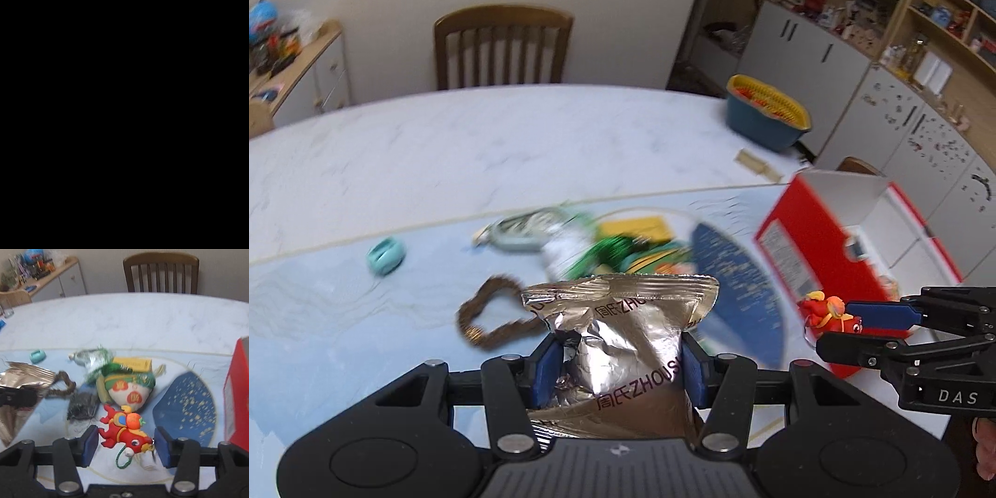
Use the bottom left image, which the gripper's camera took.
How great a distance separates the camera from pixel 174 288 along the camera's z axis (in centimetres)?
115.8

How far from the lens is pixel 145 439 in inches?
5.23

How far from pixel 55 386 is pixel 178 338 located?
0.285 m

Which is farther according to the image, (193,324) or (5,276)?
(5,276)

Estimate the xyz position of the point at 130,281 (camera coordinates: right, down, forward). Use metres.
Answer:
(0.038, -0.579, 1.134)

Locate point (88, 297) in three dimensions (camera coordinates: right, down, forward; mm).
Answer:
(-132, -274, 667)

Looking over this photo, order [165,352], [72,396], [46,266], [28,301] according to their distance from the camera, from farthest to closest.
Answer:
[46,266] > [28,301] > [165,352] > [72,396]

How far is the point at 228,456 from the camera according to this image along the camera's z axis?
0.072 metres

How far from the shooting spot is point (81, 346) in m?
0.462

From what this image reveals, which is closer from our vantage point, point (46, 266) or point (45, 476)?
point (45, 476)

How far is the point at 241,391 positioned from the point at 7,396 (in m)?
0.257

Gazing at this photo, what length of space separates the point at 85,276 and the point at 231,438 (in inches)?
53.97

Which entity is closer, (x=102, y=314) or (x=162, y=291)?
(x=102, y=314)

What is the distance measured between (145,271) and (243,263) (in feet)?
2.181

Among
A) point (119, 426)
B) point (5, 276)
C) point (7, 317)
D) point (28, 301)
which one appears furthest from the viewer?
point (5, 276)

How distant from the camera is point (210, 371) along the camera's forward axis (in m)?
0.350

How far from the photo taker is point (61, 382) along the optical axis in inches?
15.00

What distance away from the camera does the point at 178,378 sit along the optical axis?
13.69 inches

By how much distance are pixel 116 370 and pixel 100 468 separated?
15.8 cm

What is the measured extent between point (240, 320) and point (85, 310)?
1.523 feet

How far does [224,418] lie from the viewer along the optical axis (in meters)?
0.276

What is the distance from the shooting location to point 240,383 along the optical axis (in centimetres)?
21.8

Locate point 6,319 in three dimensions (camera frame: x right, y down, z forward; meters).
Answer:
(-0.496, -0.235, 0.702)
